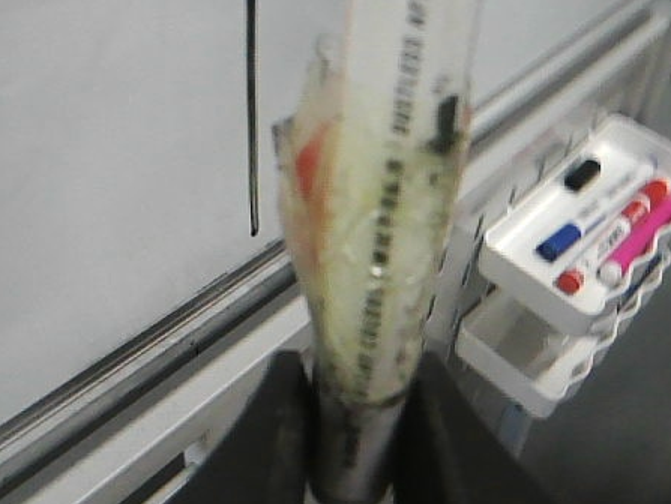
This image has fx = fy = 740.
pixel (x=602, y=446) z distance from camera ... 1212mm
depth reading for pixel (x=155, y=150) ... 202mm
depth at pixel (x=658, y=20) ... 530mm
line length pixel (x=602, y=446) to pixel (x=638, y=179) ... 784mm
